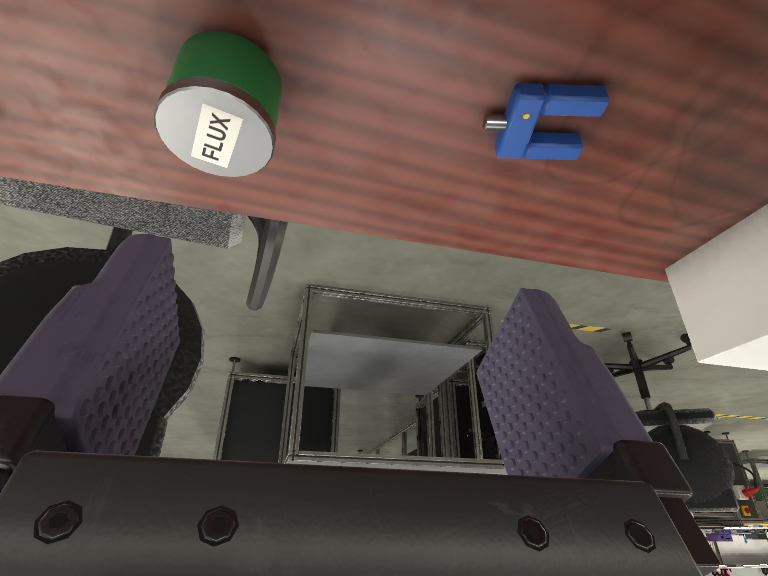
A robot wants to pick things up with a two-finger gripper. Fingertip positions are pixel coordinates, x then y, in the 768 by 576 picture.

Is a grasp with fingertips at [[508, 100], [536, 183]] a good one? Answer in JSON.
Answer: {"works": false, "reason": "finger_hits_object"}

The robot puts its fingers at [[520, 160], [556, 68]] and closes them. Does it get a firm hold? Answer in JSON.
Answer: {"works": true}

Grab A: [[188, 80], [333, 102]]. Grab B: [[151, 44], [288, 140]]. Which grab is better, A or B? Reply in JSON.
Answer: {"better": "B", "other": "finger_hits_object"}

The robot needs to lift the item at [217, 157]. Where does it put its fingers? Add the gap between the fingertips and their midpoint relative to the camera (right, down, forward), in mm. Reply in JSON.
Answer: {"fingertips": [[145, 67], [296, 127]], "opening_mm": 84, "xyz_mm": [-90, -108, 254]}

